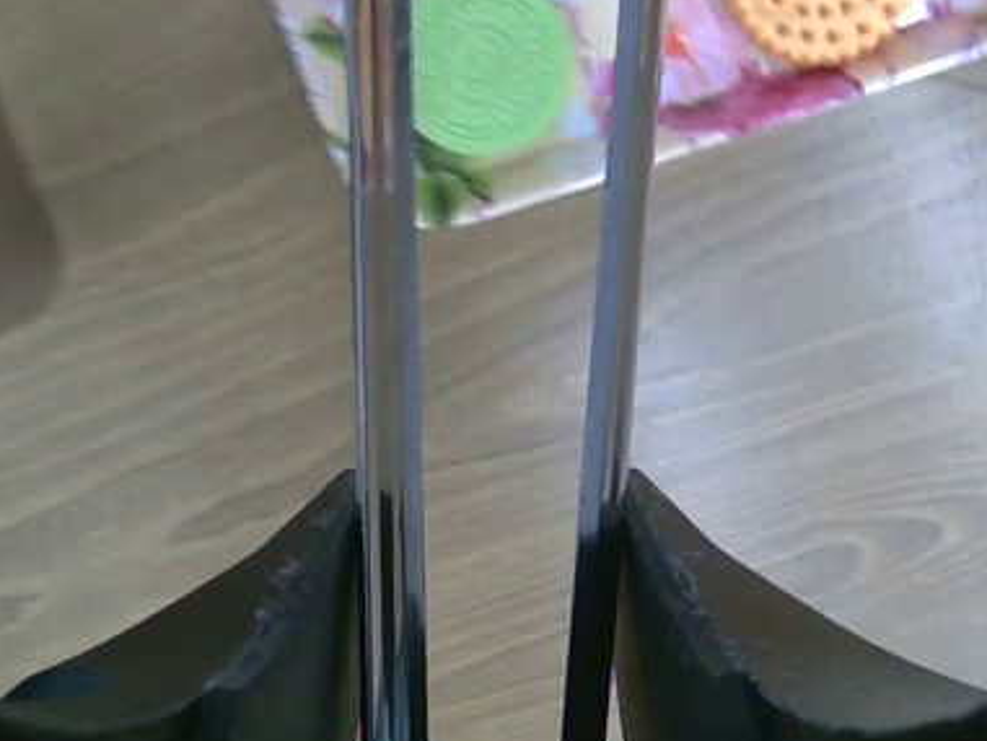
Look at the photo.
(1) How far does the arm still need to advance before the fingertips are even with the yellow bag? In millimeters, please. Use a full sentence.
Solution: I'd need a view that shows the yellow bag, and this one doesn't.
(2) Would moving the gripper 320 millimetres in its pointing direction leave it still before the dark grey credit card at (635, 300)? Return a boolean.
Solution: This photo doesn't show any dark grey credit card.
(3) gripper pushed 60 millimetres where it points... still short of the green cookie at (493, 63)? Return a boolean.
Solution: true
(4) Say whether the tray at (726, 66) is less than 69 millimetres from the pincer tips. Return a boolean.
Solution: false
